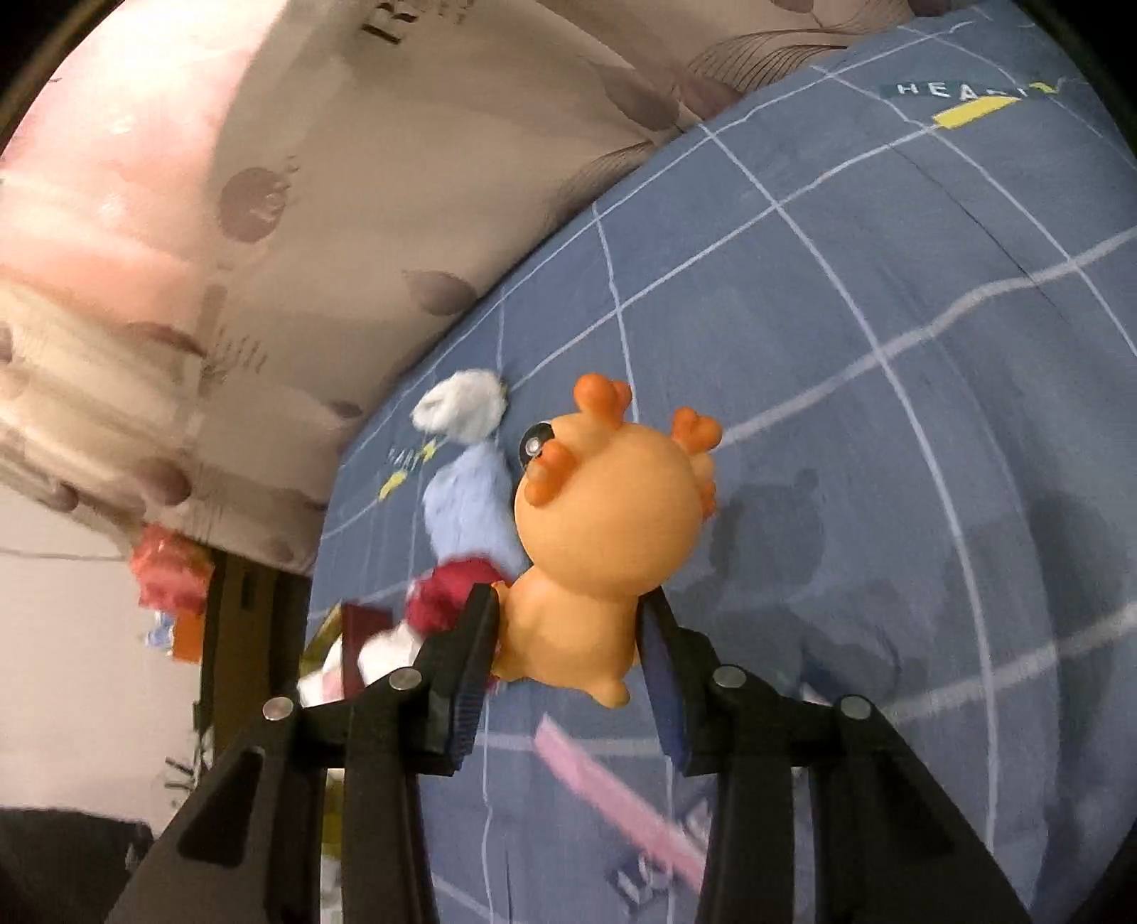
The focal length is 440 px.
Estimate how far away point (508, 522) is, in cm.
25.1
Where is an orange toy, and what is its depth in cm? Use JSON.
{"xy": [613, 502], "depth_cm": 9.2}
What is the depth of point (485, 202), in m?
0.33
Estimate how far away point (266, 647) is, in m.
0.80
